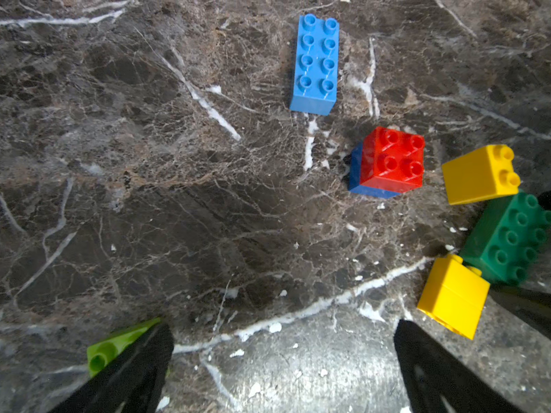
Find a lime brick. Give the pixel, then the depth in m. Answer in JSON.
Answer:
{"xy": [112, 348], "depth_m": 0.126}

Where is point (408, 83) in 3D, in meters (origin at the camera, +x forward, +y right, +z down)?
(0.195, 0.115, -0.100)

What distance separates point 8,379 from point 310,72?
0.257 m

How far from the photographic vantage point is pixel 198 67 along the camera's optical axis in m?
0.178

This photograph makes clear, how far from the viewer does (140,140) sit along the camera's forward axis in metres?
0.165

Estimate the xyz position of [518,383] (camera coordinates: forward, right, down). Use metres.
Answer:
(0.166, 0.174, 0.119)

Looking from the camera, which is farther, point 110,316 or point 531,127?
point 531,127

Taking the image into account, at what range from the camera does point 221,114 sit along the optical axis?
174 mm

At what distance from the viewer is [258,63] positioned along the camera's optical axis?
0.184 meters

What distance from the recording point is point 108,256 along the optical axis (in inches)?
5.98

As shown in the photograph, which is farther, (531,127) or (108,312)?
(531,127)

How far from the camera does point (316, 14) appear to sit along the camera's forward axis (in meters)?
0.196

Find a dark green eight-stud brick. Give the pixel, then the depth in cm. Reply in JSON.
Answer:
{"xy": [508, 240], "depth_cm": 16.1}

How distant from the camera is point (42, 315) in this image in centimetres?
14.3

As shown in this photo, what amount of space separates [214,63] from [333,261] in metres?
0.168

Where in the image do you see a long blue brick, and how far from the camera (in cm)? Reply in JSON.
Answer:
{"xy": [314, 64], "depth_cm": 16.6}

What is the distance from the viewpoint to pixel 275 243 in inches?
6.44

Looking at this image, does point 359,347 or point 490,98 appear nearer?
point 359,347

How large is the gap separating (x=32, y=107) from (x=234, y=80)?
5.50 inches

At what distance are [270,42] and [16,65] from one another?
18.4cm
